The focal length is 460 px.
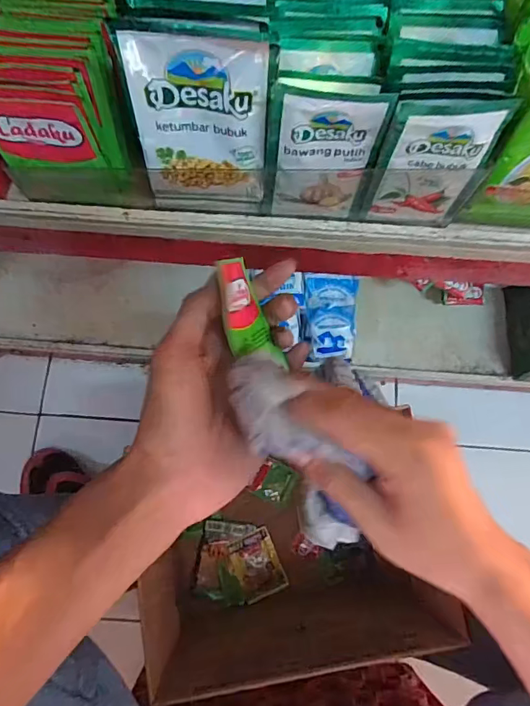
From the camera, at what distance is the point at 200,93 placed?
253 mm

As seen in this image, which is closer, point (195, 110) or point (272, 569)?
point (195, 110)

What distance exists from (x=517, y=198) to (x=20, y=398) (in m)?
0.777

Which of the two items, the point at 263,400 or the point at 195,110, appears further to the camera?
the point at 195,110

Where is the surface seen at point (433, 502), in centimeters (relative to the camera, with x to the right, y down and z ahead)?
(8.5, 7.6, 23.2)

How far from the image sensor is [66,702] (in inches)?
11.77

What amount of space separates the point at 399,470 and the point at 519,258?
0.208 m

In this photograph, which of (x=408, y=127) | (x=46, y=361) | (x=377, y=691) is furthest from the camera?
(x=46, y=361)

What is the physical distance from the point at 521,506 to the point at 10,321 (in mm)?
952

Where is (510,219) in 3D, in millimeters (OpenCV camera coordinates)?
(175, -96, 329)

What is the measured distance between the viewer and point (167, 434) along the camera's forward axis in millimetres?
235

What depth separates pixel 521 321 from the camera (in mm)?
716

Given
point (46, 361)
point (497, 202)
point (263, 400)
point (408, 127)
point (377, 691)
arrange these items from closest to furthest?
point (263, 400), point (408, 127), point (497, 202), point (377, 691), point (46, 361)

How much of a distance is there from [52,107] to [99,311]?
1.886 ft

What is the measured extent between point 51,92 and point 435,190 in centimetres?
23.1

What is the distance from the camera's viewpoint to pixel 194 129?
271mm

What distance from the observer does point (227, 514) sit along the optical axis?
73.3 cm

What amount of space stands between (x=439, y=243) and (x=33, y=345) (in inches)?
25.47

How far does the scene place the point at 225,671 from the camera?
25.62 inches

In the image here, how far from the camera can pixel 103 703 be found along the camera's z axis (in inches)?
12.68

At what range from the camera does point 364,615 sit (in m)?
0.681

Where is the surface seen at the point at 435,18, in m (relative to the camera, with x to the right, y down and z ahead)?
(0.096, -0.188, 0.260)

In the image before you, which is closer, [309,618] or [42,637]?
[42,637]
